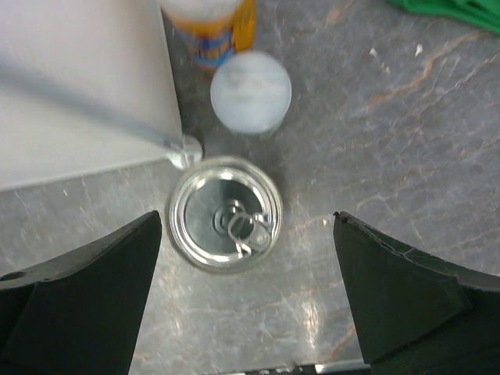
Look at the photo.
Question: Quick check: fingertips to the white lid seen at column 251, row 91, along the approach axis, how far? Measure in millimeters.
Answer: 141 mm

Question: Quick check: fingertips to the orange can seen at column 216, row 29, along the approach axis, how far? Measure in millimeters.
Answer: 130 mm

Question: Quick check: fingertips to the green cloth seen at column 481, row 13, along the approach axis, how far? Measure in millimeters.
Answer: 238 mm

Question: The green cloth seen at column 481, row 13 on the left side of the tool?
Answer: no

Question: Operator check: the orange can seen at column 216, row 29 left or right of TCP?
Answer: left

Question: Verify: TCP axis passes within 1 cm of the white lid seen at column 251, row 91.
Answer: no

